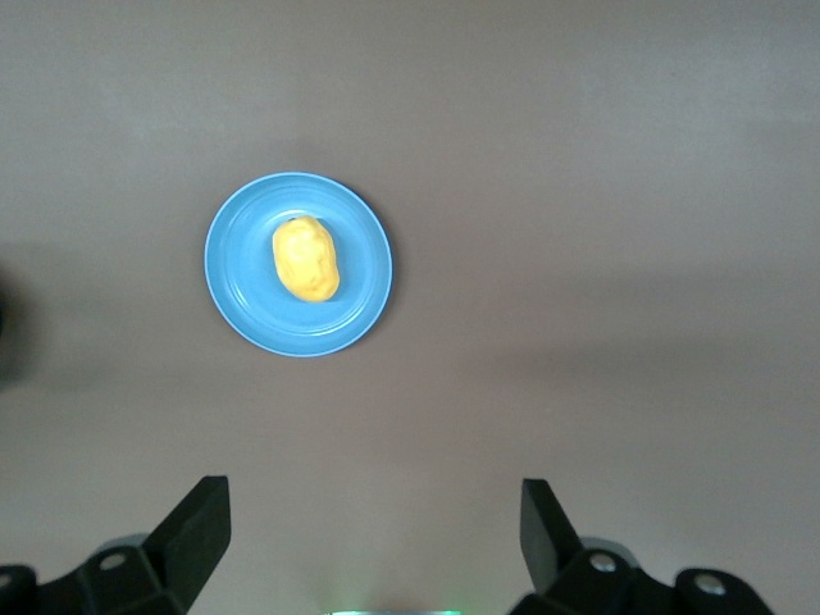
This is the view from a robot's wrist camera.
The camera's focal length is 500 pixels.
I'm curious how wide the blue plate at (x=286, y=326) is. (in centimeters) No need to be exact. Return JSON.
Answer:
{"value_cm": 20}
Would a 9.4 centimetres slot accommodate the yellow potato at (x=303, y=242) widthwise? Return JSON.
Answer:
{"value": true}
So how long's the yellow potato at (x=303, y=242) in centimeters? No need to be exact. Return JSON.
Answer:
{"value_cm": 9}
